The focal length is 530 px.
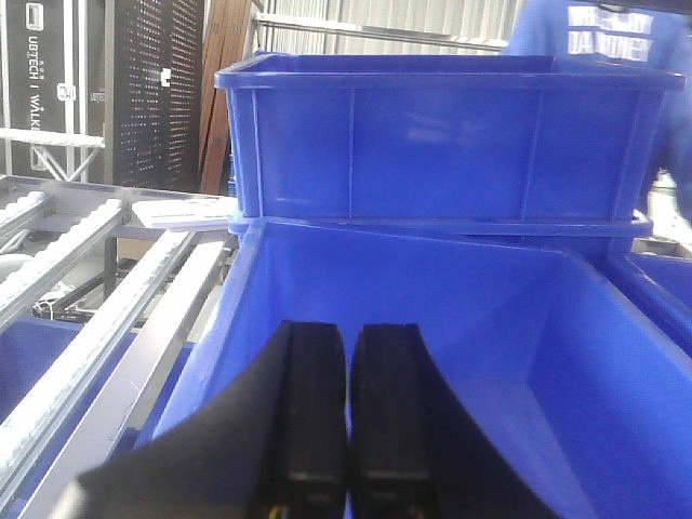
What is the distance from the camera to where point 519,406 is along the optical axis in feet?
1.911

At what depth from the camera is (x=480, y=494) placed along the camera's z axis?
0.069m

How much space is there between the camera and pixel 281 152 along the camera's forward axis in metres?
0.561

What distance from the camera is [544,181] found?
0.574 meters

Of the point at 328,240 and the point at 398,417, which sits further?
the point at 328,240

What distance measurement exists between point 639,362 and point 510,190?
0.719 ft

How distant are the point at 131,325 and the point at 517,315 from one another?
475mm

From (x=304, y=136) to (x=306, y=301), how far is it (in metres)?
0.179

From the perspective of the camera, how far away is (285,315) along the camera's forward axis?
0.592 metres

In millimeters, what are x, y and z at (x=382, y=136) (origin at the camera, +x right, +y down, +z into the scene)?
(50, -103, 555)

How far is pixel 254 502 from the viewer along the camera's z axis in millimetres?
63

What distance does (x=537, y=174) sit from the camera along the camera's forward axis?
0.571 m

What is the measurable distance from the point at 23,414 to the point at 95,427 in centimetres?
10.4

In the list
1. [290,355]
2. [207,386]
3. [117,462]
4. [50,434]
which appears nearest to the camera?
[117,462]

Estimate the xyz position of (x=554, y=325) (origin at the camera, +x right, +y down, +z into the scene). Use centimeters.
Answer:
(23.4, 9.6, 57.2)

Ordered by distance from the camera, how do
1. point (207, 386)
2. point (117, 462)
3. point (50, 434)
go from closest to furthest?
1. point (117, 462)
2. point (207, 386)
3. point (50, 434)

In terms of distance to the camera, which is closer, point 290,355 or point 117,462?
point 117,462

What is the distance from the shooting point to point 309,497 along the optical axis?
0.245 ft

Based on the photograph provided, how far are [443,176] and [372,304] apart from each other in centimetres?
16.0

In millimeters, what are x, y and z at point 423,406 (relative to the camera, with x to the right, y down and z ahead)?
(15, 28, 89)

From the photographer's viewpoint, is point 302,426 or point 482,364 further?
point 482,364

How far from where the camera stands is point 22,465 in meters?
0.471

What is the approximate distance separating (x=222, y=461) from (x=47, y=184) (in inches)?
43.26
